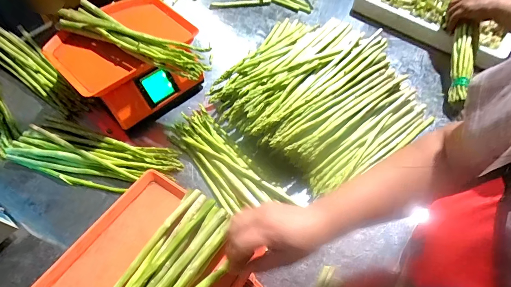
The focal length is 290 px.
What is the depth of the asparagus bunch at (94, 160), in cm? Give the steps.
Edge pixels: (23, 130), (177, 171)
Actual size ≈ 33.7 cm
Size in pixels = √((177 − 23)² + (171 − 130)²) = 159 px
Depth = focal length × actual size / size in pixels = 290 × 33.7 / 159 = 61.5 cm
